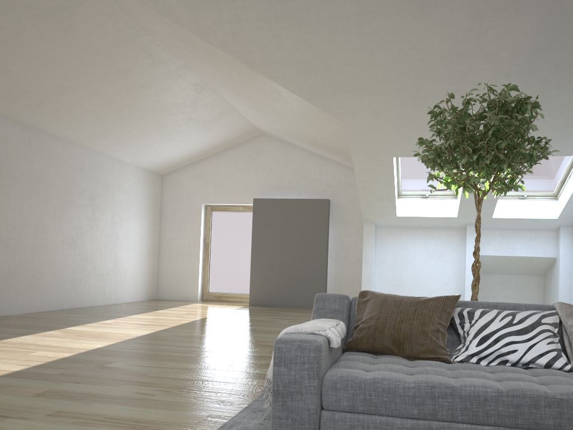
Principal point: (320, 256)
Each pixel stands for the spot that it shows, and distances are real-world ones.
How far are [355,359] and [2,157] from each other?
264 inches

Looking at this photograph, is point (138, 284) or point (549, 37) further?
point (138, 284)

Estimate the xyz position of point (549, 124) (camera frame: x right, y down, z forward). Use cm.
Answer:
(286, -166, 623)

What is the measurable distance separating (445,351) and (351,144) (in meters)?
5.07

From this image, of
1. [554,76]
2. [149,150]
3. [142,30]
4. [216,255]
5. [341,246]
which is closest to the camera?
[554,76]

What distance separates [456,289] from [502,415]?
7400 millimetres

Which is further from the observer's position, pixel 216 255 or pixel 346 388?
pixel 216 255

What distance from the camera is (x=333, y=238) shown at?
10.4 meters

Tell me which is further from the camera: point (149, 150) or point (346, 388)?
point (149, 150)

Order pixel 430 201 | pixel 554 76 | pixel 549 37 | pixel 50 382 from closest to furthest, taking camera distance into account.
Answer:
pixel 50 382 → pixel 549 37 → pixel 554 76 → pixel 430 201

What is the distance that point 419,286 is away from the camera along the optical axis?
9185mm

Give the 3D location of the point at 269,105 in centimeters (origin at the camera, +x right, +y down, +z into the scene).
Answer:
(-77, -228, 752)

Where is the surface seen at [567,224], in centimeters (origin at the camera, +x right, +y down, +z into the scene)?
(425, -54, 854)

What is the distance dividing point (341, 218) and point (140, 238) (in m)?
4.20

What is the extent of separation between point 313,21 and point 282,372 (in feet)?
14.0

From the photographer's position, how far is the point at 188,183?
11.0m

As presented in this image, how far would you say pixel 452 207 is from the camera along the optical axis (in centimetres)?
873

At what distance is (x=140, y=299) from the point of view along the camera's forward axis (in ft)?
34.3

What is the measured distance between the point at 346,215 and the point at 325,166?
1.14m

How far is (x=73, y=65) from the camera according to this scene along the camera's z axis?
6.30 meters

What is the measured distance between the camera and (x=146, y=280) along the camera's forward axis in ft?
34.9

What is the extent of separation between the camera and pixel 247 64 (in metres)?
5.82

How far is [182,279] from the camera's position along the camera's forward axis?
10998 millimetres
